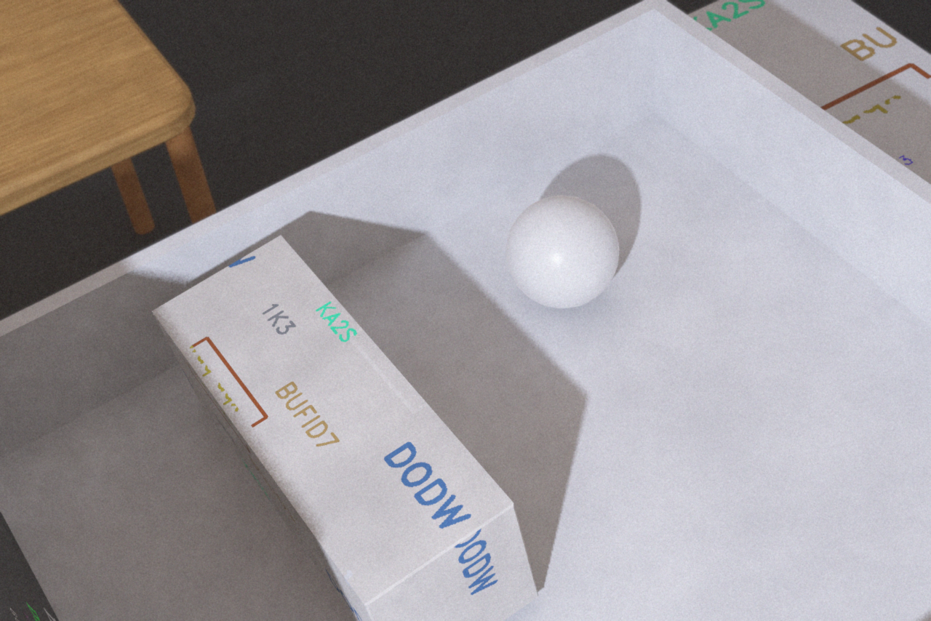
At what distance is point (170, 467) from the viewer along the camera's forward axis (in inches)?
27.14

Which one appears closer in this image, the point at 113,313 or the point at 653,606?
the point at 653,606

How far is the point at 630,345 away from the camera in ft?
2.33

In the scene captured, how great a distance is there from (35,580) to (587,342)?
0.930 feet

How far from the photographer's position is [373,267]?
2.520 ft

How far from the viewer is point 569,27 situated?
7.235 ft

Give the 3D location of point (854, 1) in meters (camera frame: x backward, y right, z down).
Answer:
(-2.176, 0.591, -0.468)

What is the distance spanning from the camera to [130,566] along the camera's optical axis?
25.70 inches

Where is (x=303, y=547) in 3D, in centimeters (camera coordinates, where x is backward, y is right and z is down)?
(-64.2, -7.2, 10.6)

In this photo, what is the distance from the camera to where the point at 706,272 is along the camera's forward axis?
740 millimetres

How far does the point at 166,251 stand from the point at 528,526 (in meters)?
0.22

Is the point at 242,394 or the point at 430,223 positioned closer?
the point at 242,394

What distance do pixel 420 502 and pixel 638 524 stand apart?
12.2 centimetres

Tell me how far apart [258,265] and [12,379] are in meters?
0.13

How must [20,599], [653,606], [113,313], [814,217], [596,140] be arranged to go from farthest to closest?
1. [596,140]
2. [814,217]
3. [113,313]
4. [653,606]
5. [20,599]

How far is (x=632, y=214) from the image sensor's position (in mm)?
775

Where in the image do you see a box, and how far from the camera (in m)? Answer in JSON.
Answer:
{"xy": [347, 447], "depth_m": 0.589}

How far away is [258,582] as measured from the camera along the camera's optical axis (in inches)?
25.18
